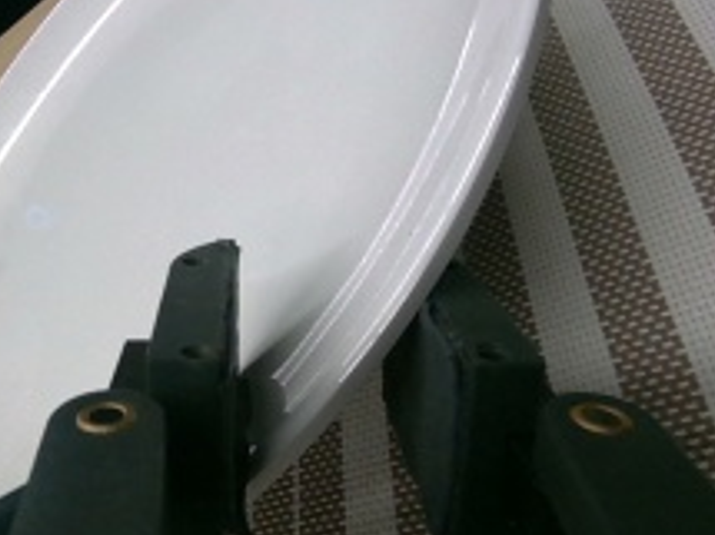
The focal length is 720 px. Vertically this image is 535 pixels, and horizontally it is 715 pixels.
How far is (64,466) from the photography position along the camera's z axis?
0.198ft

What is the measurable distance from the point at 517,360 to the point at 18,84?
0.208 metres

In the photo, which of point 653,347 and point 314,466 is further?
point 314,466

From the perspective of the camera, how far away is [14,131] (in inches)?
8.79

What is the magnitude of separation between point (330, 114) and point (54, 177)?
0.341 feet

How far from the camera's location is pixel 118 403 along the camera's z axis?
0.227 feet

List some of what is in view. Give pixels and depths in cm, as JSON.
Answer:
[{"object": "plate", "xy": [247, 107], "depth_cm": 17.2}]

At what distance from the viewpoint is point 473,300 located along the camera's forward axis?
0.281ft

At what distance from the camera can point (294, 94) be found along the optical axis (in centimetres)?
16.3

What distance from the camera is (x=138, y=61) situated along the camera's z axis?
209 mm

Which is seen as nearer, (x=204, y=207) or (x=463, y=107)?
(x=463, y=107)

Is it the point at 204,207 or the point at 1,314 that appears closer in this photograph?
the point at 204,207

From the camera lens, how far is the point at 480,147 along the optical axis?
8.4 centimetres

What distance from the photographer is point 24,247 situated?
0.655 ft

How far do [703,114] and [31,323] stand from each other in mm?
162

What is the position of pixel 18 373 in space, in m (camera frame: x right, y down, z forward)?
(-0.085, 0.027, 0.172)

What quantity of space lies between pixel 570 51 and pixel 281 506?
0.125m

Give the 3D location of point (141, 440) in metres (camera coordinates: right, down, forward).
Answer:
(-0.020, 0.016, 0.065)
